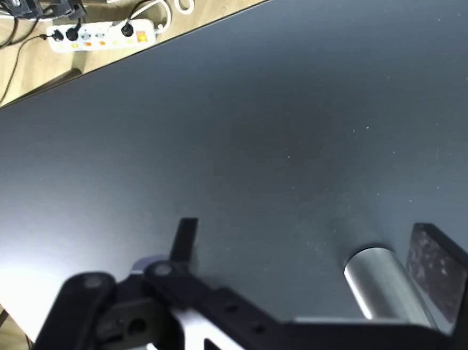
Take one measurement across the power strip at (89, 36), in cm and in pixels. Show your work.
True size ≈ 30.7 cm
Opposite edges: (48, 39), (154, 32)
Size in pixels = √((154 − 48)² + (39 − 32)²) = 106 px
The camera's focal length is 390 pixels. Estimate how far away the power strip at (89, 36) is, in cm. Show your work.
Distance = focal length × true size / size in pixels = 390 × 30.7 / 106 = 113.0 cm
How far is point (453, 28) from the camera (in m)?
0.513
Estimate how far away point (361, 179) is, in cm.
61.1
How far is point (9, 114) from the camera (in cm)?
55.8
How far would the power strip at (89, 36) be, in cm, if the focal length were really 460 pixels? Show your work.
Distance = focal length × true size / size in pixels = 460 × 30.7 / 106 = 133.2 cm
